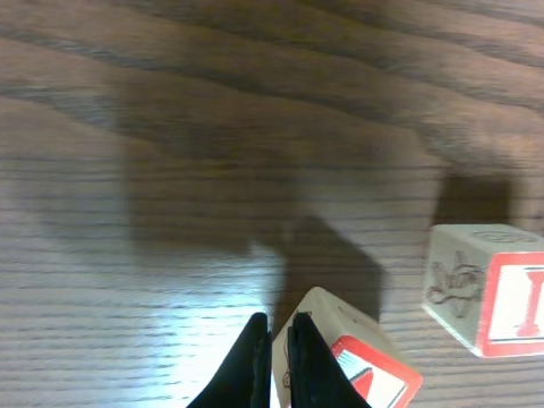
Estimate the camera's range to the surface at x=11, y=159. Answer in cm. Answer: 10 cm.
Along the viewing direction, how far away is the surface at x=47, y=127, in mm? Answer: 101 mm.
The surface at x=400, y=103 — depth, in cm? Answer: 11 cm.
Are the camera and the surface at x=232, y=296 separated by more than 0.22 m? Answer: No.
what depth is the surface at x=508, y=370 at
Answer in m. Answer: 0.14 m.
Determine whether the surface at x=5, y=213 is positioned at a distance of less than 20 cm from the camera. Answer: Yes.
